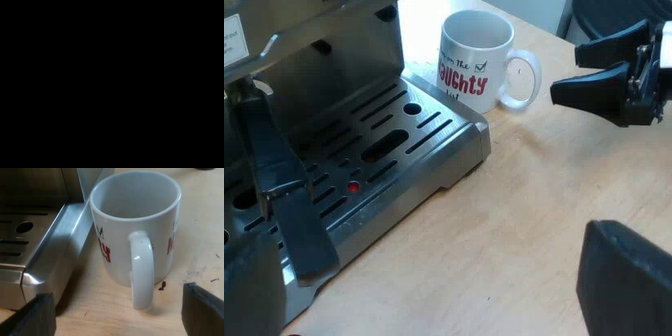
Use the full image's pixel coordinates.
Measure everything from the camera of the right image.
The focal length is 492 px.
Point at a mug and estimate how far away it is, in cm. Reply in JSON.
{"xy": [477, 55], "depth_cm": 52.0}
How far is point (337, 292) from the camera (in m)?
0.42
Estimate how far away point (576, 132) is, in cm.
57.3
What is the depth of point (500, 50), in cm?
52.1
